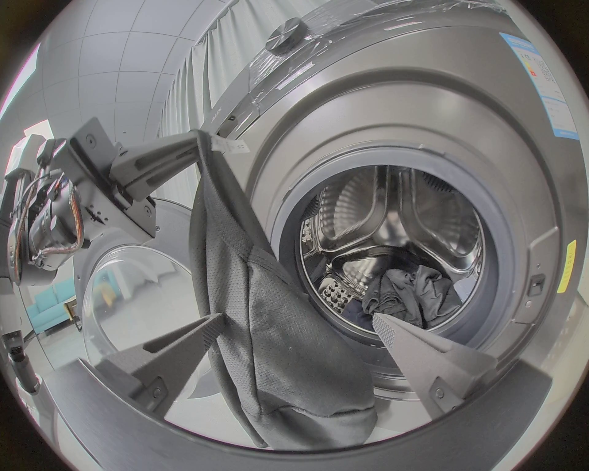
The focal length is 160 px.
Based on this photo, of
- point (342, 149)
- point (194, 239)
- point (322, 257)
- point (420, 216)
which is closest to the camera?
point (194, 239)

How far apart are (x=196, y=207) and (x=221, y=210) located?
0.065 feet

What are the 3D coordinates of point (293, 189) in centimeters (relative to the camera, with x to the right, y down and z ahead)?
(-0.2, -5.7, 19.1)

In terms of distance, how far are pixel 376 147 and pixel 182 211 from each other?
285 mm

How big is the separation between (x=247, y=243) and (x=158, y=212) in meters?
0.223

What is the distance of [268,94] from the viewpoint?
16.0 cm

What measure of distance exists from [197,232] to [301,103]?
0.168 metres

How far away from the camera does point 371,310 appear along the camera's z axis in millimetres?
297

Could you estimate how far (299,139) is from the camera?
6.70 inches

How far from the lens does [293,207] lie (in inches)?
7.80

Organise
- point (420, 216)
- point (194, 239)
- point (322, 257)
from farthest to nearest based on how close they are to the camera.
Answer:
point (322, 257) → point (420, 216) → point (194, 239)

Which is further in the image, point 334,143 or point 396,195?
point 396,195

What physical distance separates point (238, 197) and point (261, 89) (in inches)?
6.88

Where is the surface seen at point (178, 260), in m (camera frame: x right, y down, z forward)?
(-0.190, 0.042, 0.222)

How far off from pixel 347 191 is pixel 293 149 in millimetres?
318

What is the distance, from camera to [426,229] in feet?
1.060

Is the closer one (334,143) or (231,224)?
(231,224)

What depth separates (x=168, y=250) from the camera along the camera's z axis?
0.710 feet

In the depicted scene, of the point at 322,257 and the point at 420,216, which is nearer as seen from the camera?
the point at 420,216

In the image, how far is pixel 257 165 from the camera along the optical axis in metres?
0.215

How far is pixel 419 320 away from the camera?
0.714ft

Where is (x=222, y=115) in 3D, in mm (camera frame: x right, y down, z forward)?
(-124, -209, 222)

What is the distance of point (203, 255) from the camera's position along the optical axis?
9.9 centimetres
